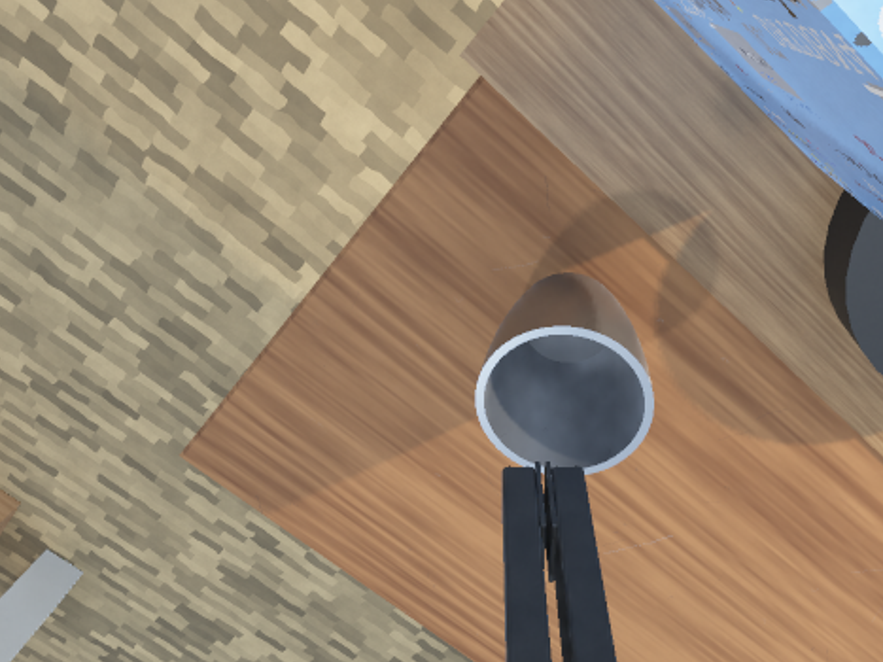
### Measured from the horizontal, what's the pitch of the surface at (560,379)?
78 deg

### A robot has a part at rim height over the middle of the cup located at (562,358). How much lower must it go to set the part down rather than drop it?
5.8 cm

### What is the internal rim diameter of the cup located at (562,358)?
5.0 cm

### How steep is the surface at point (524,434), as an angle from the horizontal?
87 deg

